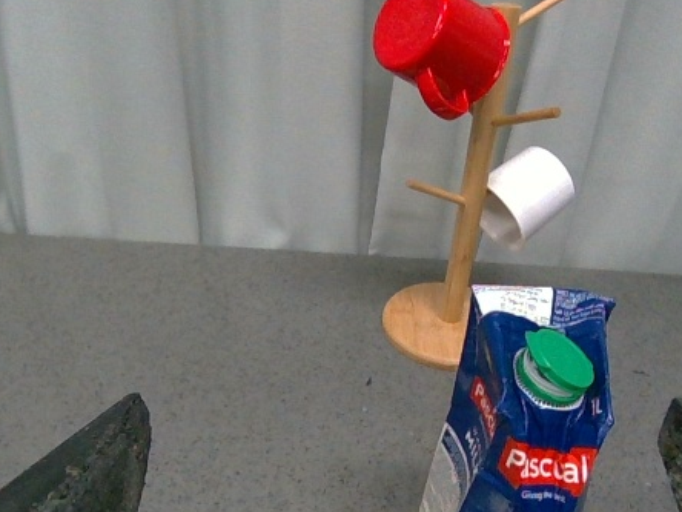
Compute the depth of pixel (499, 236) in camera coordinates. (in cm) 55.5 cm
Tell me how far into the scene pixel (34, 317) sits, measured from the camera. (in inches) 22.6 in
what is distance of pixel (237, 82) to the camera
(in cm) 62.3 cm
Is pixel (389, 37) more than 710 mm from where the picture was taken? no
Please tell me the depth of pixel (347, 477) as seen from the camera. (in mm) 425 mm
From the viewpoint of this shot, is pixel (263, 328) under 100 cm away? yes
